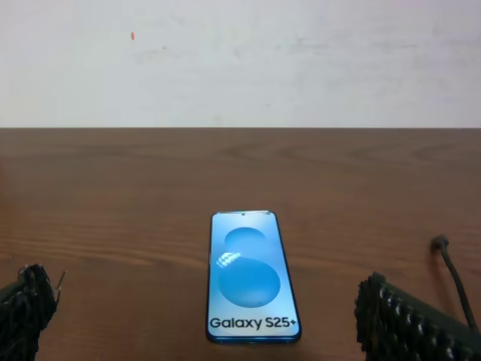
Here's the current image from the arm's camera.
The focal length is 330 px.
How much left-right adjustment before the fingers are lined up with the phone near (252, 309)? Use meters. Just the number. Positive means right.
0.040
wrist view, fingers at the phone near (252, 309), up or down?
down
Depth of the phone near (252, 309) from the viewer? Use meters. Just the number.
0.267
